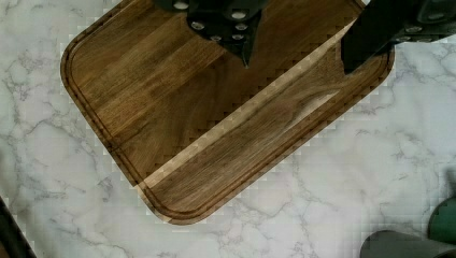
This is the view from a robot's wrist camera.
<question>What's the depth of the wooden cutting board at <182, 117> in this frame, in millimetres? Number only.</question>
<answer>447</answer>
